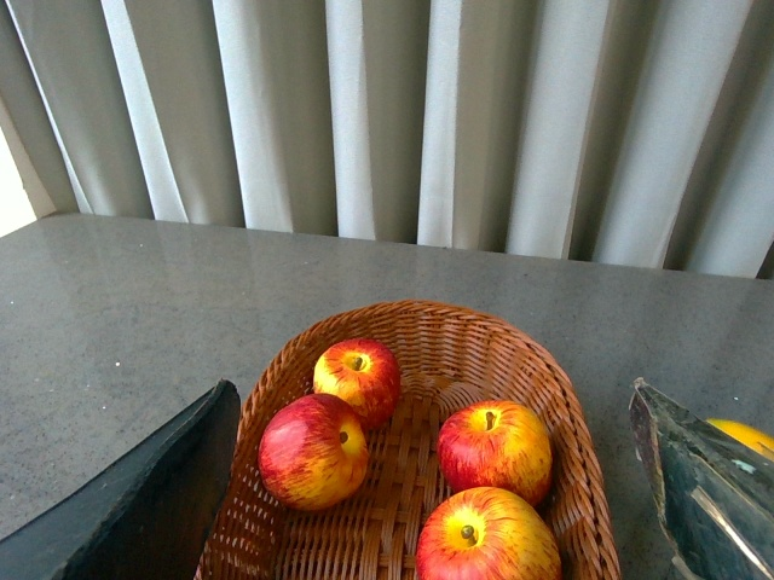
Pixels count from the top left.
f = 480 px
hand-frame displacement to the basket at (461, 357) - 6.1 cm to the right, 20.2 cm down, 27.8 cm forward
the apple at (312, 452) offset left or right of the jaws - 5.3 cm to the left
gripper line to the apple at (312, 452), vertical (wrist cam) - 15.8 cm down
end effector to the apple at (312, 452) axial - 12.6 cm
